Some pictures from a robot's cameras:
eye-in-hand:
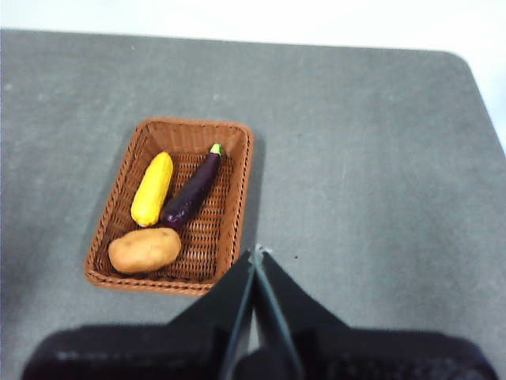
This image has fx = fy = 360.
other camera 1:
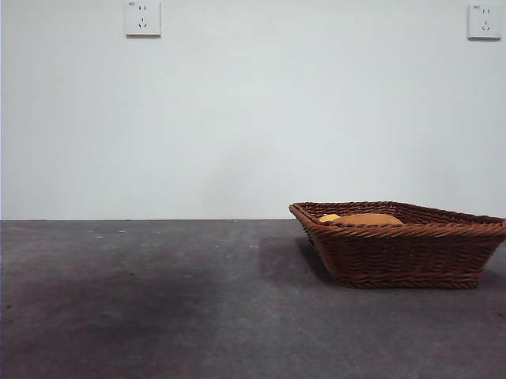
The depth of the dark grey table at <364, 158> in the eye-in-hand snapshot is 0.635 meters.
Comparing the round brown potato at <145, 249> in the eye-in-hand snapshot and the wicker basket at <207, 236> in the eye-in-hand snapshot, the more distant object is the wicker basket.
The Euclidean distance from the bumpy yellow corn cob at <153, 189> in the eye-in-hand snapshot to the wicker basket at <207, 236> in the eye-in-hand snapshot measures 0.106 meters.
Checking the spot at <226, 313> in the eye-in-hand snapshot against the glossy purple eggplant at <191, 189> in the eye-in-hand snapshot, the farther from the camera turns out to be the glossy purple eggplant at <191, 189> in the eye-in-hand snapshot.
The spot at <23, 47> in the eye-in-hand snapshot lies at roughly 0.768 meters from the camera.
